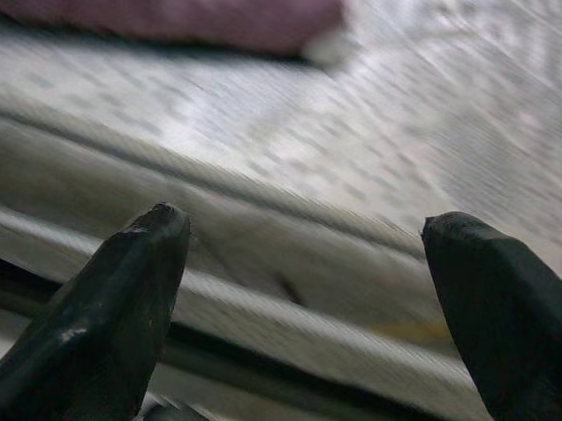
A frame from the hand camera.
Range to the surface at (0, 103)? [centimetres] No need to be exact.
About 19 cm
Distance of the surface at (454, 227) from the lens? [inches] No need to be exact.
About 3 in
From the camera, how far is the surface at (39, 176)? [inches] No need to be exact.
About 8 in
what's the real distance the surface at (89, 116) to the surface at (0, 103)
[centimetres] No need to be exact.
About 5 cm
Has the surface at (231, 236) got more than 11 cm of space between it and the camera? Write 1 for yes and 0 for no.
1
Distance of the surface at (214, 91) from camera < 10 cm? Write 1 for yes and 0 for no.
0
